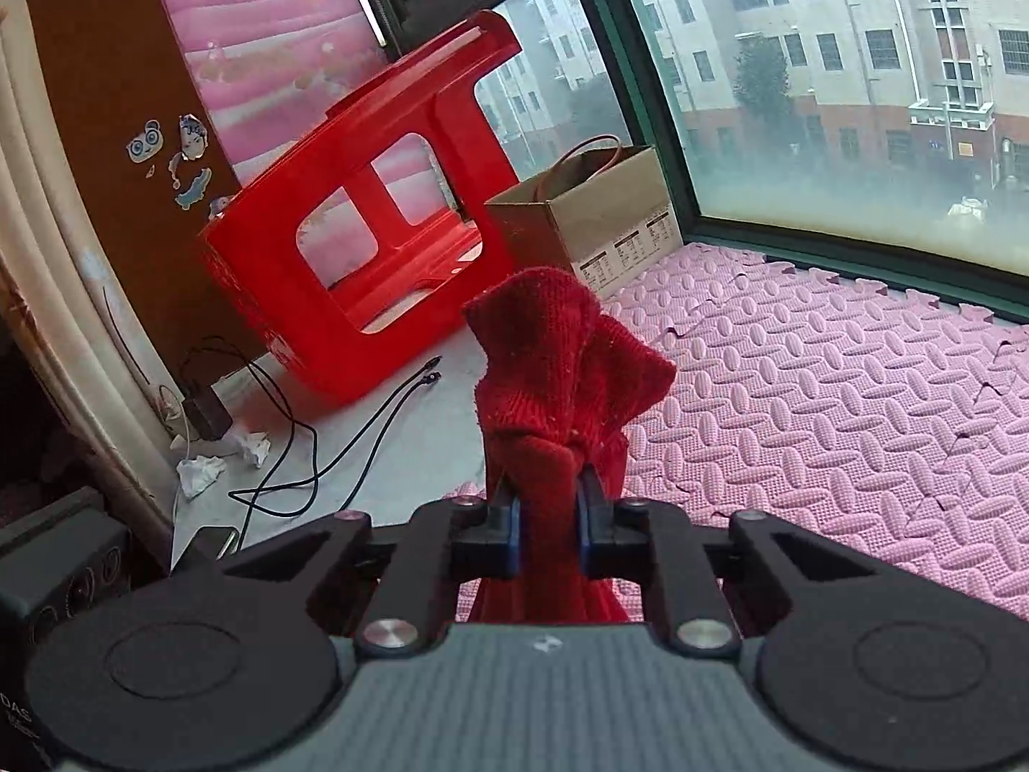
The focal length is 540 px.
Input: please estimate depth for the red plastic stool
Output: ~23 inches
Input: please estimate depth for the cardboard box
Output: ~23 inches
Input: What's the minimum gripper opening that fits around the cardboard box?
Output: ~8 inches
